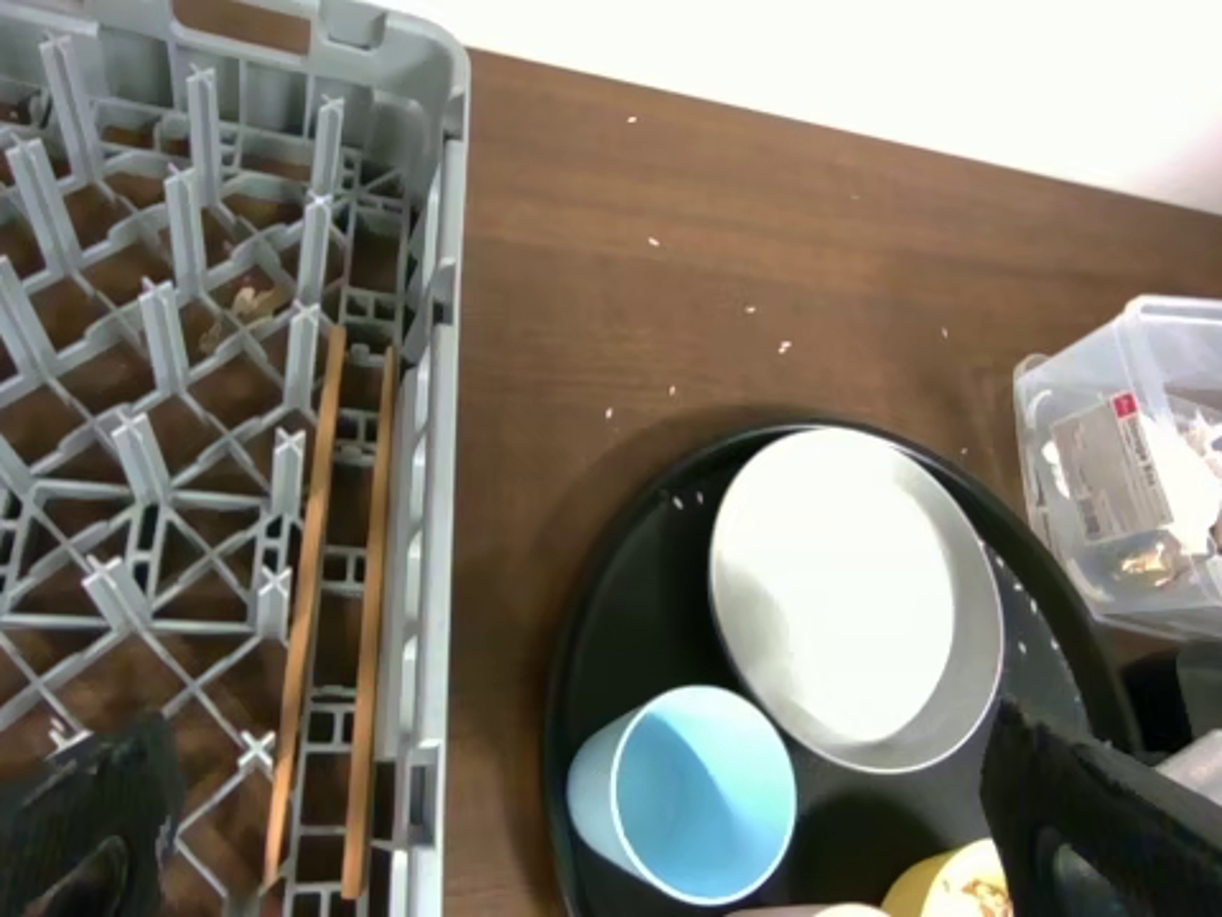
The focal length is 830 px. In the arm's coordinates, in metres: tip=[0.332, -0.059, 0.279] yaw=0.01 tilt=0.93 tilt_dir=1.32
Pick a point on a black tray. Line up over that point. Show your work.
Black tray: pixel (640, 648)
Where the gripper would land: (359, 808)
Offset right in the image ≈ 0.130 m
Offset up in the image ≈ 0.078 m
Image right, in the arm's axes = (cos(yaw), sin(yaw)) = (cos(0.01), sin(0.01)) = (1.000, 0.010)
Image up, in the arm's axes = (-sin(yaw), cos(yaw)) = (-0.010, 1.000)
Move = offset right × image right + offset up × image up = 0.130 × (1.000, 0.010) + 0.078 × (-0.010, 1.000) = (0.129, 0.079) m
Target = tip + move = (0.332, -0.059) + (0.129, 0.079) = (0.461, 0.020) m
Distance to move = √(0.129² + 0.079²) = 0.151 m
Lined up already (within 0.02 m)? 0.151 ≥ 0.02, so no
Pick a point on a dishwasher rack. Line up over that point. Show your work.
Dishwasher rack: pixel (1, 533)
Where the gripper would land: (359, 808)
Offset right in the image ≈ -0.149 m
Offset up in the image ≈ 0.097 m
Image right, in the arm's axes = (cos(yaw), sin(yaw)) = (cos(0.01), sin(0.01)) = (1.000, 0.010)
Image up, in the arm's axes = (-sin(yaw), cos(yaw)) = (-0.010, 1.000)
Move = offset right × image right + offset up × image up = -0.149 × (1.000, 0.010) + 0.097 × (-0.010, 1.000) = (-0.150, 0.096) m
Target = tip + move = (0.332, -0.059) + (-0.150, 0.096) = (0.182, 0.037) m
Distance to move = √((-0.150)² + 0.096²) = 0.178 m
Lined up already (within 0.02 m)? 0.178 ≥ 0.02, so no
